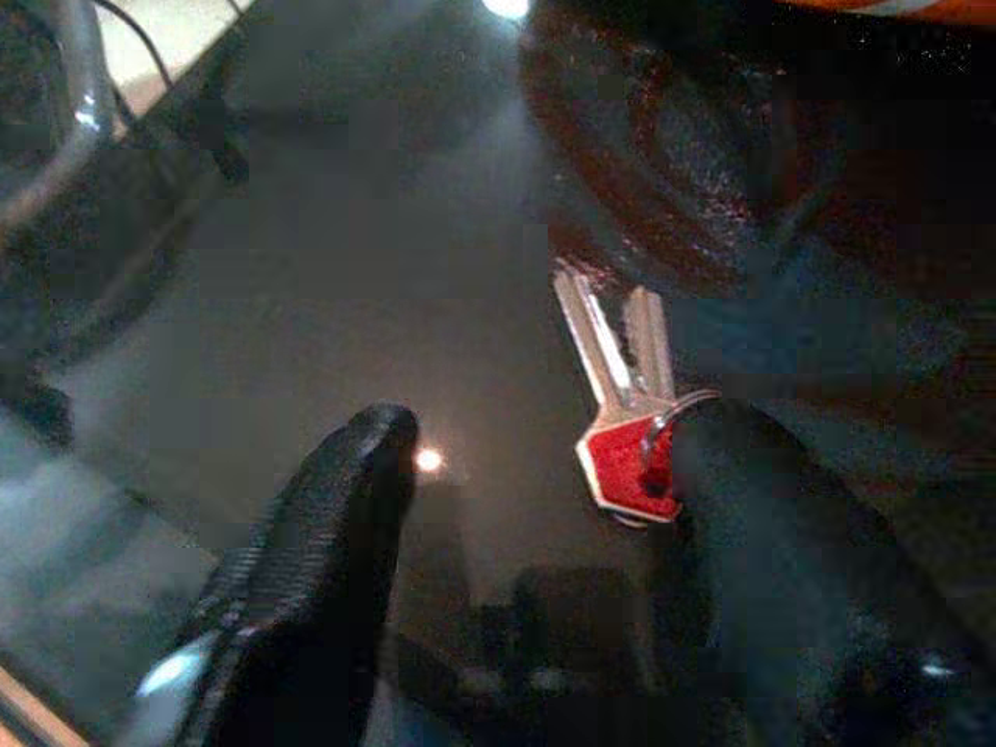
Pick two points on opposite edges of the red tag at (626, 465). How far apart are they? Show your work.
Real span ≈ 1.7 cm
Endpoints: (620, 425), (636, 517)
Span in pixels = √((636 - 620)² + (517 - 425)²) = 93 px
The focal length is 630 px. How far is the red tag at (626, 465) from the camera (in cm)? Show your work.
Depth = focal length · real span / span in pixels = 630 · 1.7 / 93 = 11.5 cm
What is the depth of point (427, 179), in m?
0.16
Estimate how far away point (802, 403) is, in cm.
12.2
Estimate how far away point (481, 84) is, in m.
0.17
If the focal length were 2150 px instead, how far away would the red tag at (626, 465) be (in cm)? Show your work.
Depth = focal length · real span / span in pixels = 2150 · 1.7 / 93 = 39.3 cm
